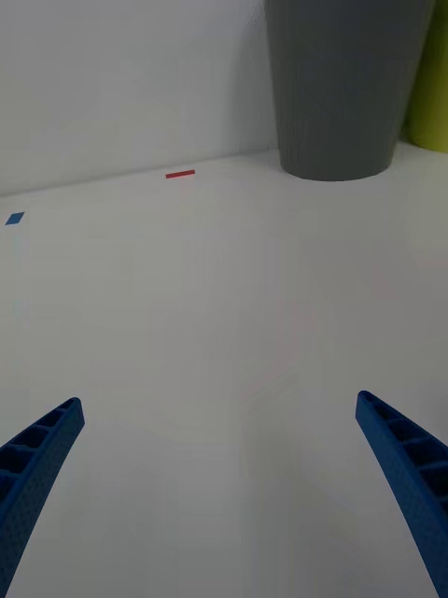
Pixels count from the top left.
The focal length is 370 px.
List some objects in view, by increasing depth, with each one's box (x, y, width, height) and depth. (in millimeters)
gray plastic bin: [265, 0, 169, 180], 395 mm
blue tape piece: [6, 212, 18, 13], 506 mm

